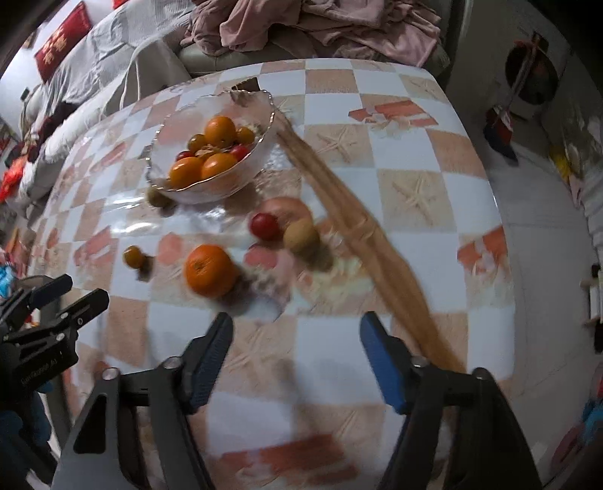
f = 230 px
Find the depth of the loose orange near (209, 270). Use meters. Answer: 0.14
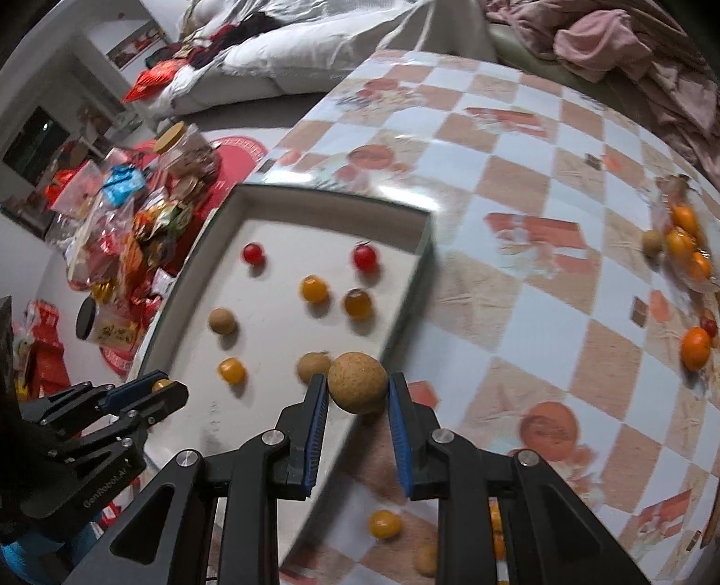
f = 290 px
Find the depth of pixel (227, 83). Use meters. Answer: 1.15
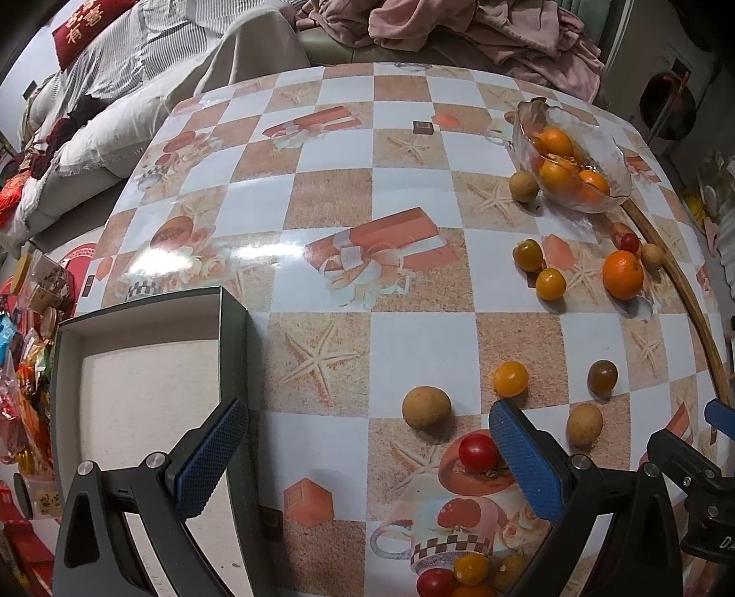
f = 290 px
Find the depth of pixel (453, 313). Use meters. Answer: 0.17
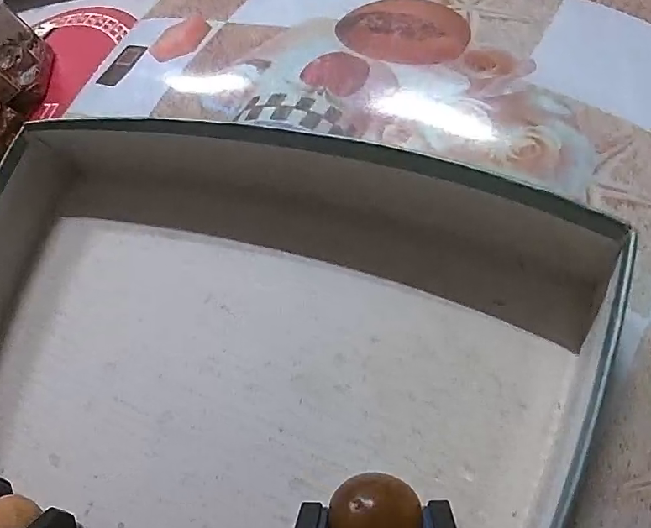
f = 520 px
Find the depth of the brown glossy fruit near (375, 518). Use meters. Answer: 0.10
